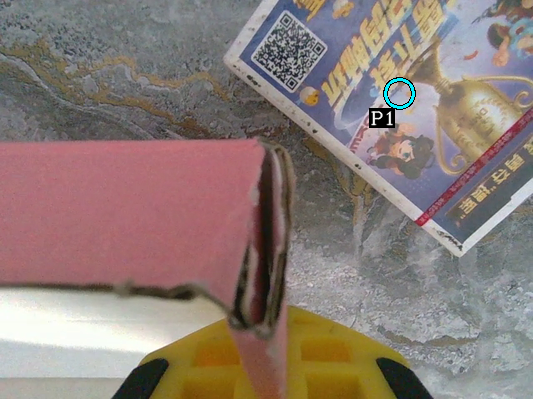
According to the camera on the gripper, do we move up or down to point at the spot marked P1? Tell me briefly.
Should be up.

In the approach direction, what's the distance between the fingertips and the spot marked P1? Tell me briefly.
0.016 m.

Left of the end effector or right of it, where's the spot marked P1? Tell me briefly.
Confirmed: right.

